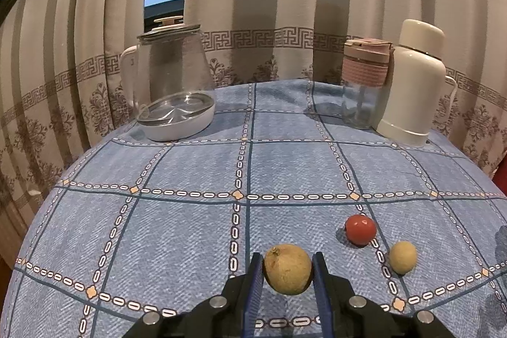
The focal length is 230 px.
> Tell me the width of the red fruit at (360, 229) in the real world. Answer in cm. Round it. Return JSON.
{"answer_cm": 3}
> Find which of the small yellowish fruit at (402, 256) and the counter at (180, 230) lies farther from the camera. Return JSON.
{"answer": "counter"}
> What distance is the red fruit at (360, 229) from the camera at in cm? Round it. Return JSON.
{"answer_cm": 18}
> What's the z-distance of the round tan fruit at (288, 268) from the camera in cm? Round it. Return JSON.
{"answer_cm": 11}
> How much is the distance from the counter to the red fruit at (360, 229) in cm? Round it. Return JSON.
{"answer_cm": 16}
